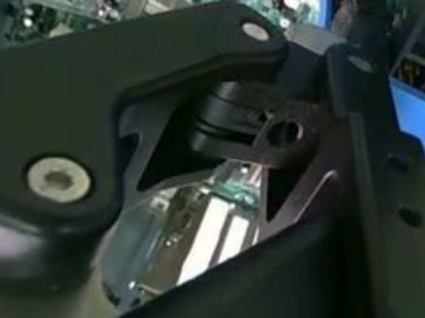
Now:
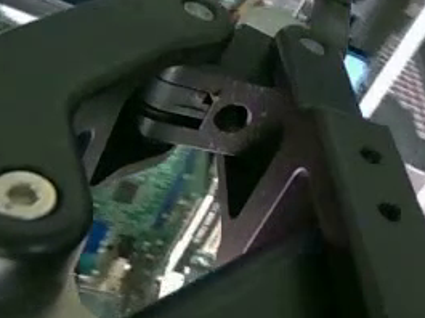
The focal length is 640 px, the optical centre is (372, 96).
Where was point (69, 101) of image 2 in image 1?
on the gripper
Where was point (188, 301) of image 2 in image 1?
on the gripper
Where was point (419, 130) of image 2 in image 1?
out of view
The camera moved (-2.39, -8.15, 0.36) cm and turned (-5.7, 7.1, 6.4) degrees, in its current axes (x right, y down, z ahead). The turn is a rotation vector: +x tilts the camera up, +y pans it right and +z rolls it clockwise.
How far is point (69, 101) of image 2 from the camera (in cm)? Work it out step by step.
In image 1: it moves with the camera, so can't triangulate
Estimated depth: about 7.5 cm
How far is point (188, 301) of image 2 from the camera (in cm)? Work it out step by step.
In image 1: it moves with the camera, so can't triangulate
Estimated depth: about 6.5 cm
